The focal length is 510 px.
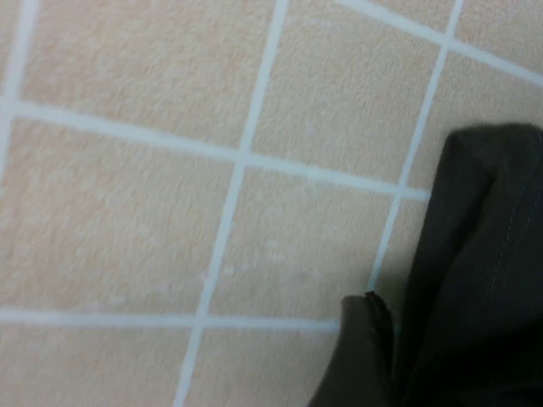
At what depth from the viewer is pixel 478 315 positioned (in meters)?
0.146

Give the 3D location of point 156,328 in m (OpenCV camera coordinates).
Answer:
(-0.027, 0.030, 0.122)

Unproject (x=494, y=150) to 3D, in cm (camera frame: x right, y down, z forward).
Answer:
(6.2, -1.5, 14.1)

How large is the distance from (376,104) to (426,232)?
1.60 inches

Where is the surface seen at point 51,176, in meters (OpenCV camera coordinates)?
(-0.044, -0.006, 0.106)

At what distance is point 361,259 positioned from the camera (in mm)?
141

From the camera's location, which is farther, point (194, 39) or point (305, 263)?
point (305, 263)

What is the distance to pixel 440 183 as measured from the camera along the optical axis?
5.68 inches

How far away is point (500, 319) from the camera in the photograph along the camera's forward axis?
0.149m

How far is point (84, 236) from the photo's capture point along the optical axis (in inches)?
4.36

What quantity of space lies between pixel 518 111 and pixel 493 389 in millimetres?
83

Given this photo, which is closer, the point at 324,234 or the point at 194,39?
the point at 194,39

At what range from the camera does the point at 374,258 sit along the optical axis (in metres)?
0.143

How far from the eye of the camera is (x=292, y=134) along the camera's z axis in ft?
0.408

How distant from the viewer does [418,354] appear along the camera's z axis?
14.7cm

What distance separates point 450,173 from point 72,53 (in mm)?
101

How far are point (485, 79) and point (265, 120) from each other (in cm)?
6.8

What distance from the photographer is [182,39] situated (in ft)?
0.360

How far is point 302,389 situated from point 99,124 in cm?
8.9

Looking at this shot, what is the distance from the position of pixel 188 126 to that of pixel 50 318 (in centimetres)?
5.1

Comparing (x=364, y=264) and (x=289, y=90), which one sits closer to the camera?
(x=289, y=90)
